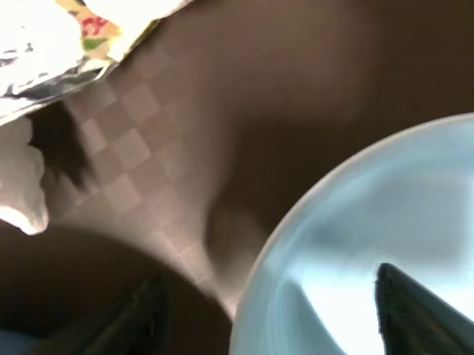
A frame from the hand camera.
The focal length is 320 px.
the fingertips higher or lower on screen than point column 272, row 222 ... Lower
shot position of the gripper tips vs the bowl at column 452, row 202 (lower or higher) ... Lower
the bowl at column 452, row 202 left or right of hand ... Right
